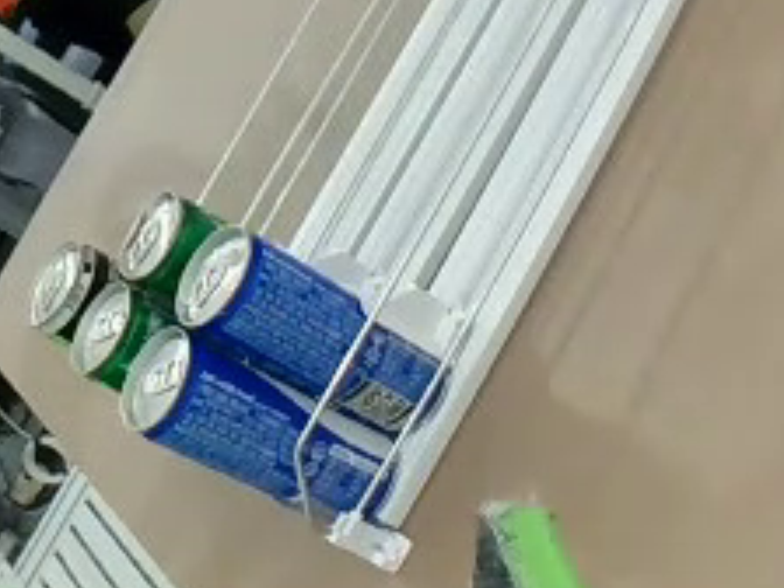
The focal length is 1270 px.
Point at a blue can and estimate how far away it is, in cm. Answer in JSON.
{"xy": [250, 295], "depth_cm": 55.8}
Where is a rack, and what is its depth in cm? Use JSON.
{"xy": [442, 155], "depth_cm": 72.0}
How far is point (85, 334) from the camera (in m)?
0.658
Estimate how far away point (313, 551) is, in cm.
65.2
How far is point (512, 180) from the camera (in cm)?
65.5
